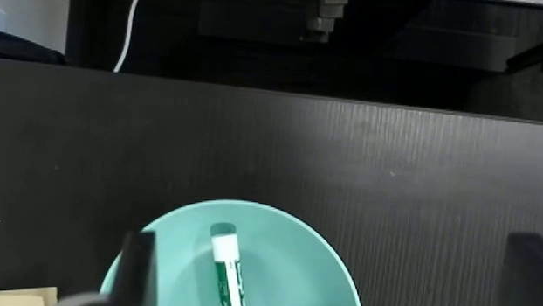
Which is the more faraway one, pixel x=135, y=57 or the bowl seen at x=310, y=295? pixel x=135, y=57
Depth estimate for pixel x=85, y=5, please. 133.6 cm
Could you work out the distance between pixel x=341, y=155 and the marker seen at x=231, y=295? 12.7 cm
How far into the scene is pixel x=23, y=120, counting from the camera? 45.6 cm
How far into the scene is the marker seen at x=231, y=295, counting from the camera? 44.7 cm
